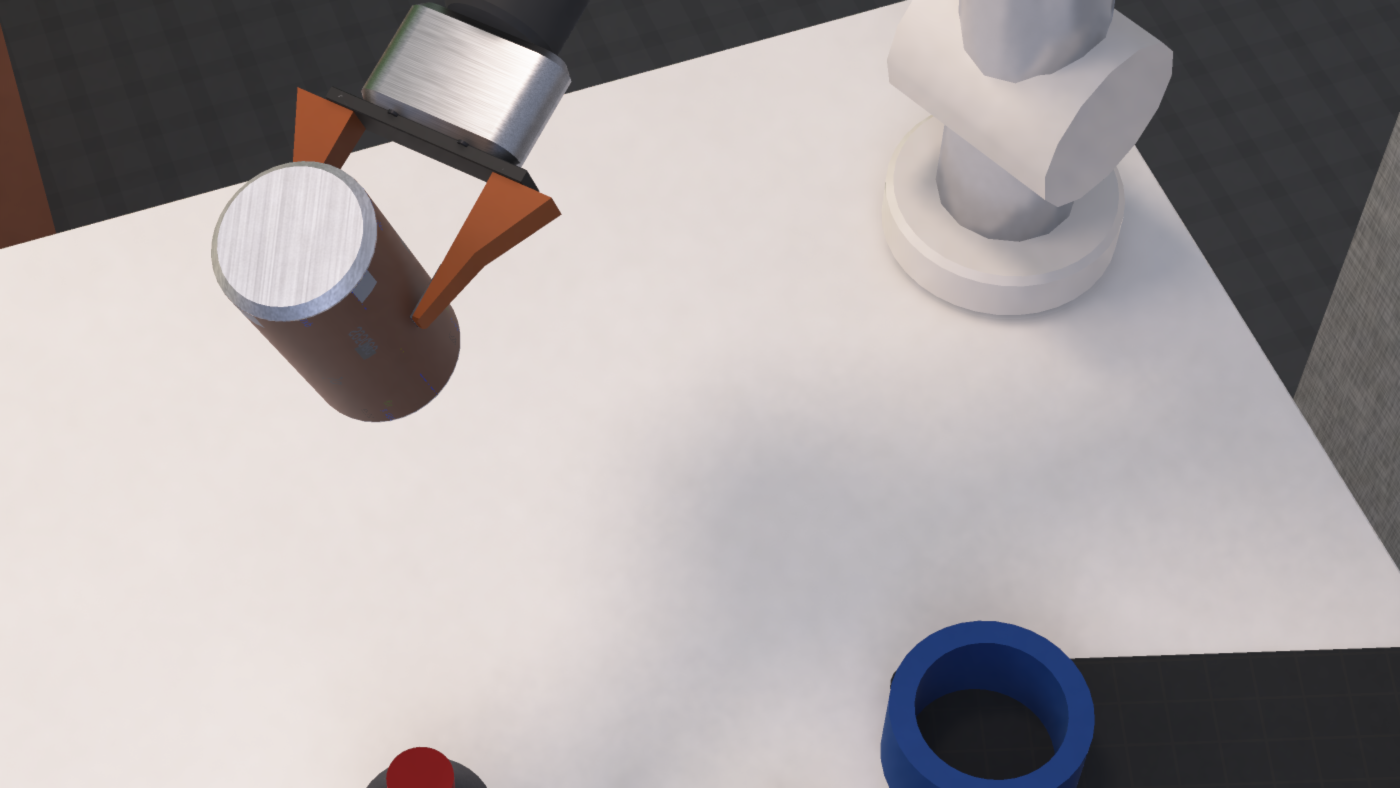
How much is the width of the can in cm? 6.4cm
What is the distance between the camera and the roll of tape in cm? 137.3cm
